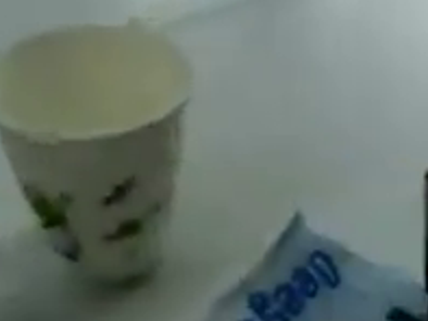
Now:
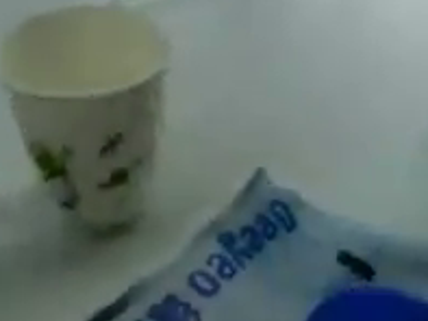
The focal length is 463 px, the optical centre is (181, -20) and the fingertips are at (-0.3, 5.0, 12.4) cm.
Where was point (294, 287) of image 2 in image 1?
out of view
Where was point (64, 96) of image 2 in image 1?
[59, 138]
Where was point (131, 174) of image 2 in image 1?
[145, 223]
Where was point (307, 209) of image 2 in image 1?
[353, 260]
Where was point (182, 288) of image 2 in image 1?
out of view
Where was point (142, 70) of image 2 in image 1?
[161, 102]
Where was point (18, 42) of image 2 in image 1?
[11, 66]
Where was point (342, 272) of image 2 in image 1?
out of view
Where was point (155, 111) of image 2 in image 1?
[174, 150]
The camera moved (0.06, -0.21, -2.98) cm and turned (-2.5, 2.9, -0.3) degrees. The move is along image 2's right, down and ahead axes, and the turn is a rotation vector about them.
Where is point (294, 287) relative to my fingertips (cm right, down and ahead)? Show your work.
Match in image 1: out of view, so can't triangulate
Depth by eye ≈ 13.2 cm
Right of the camera ≈ 4.0 cm
Down from the camera ≈ 10.7 cm
Offset = (right, down, depth) - fingertips = (4.0, 10.7, 13.2) - (-0.3, 5.0, 12.4) = (4.3, 5.7, 0.8) cm
Between the fingers? no
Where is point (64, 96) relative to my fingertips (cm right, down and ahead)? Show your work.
Match in image 1: (59, 138)
Lens distortion: large, but it mostly cancels out here
Corrected for the turn = (59, 138) rotated by (2.5, -2.9, 0.3) degrees = (35, 117)
Parallax in x = 35 - 64 = -29 px
Pixels from centre = 35 - 181 = -146 px
Depth = (focal length * move right - pixels from centre * move ahead) / parallax = (463 * 0.06 - (-146) * (-2.98)) / (-29) = (27.78 - 435.08) / (-29) = -407.3 / (-29) = 14.0 cm
Right of the camera ≈ -3.7 cm
Down from the camera ≈ 3.7 cm
Offset = (right, down, depth) - fingertips = (-3.7, 3.7, 14.0) - (-0.3, 5.0, 12.4) = (-3.4, -1.3, 1.6) cm
Between the fingers? no
